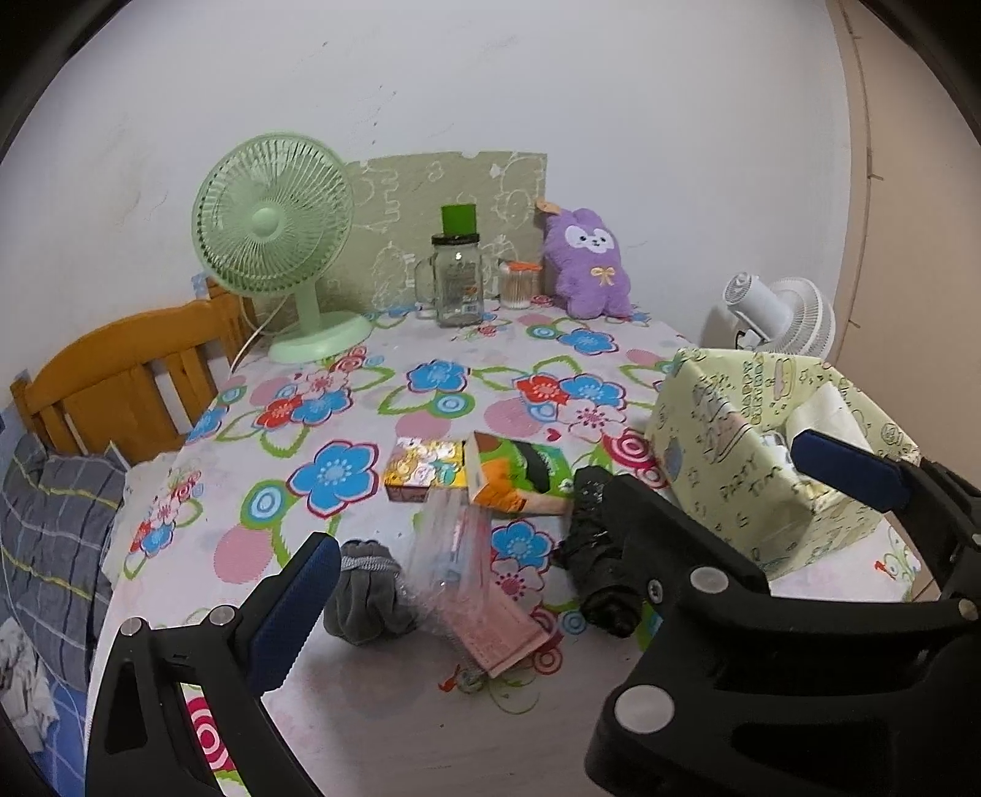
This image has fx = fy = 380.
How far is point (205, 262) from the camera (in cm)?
33.7
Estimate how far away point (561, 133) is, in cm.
51.9
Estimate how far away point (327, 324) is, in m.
0.537
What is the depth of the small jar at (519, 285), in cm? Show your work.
Actual size ≈ 6.7 cm
Edge pixels: (499, 284), (539, 286)
Apparent size = √((539 − 499)² + (286 − 284)²) = 40 px
Distance = focal length × actual size / apparent size = 380 × 6.7 / 40 = 63.6 cm
